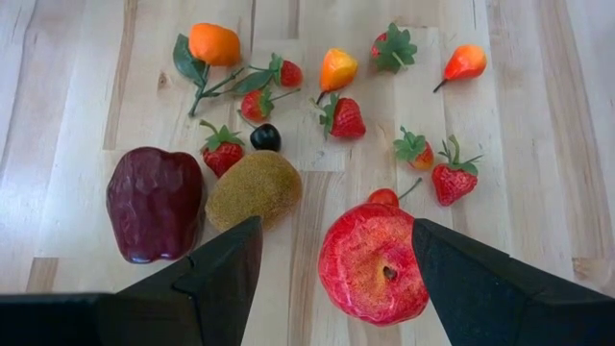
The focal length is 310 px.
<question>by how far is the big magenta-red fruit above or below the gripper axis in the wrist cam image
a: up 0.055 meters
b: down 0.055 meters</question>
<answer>b</answer>
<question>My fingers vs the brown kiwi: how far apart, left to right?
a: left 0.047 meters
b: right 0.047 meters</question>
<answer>a</answer>
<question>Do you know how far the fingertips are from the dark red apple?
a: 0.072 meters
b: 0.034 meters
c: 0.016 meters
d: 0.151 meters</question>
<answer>d</answer>
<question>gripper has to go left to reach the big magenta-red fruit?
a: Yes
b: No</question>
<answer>b</answer>
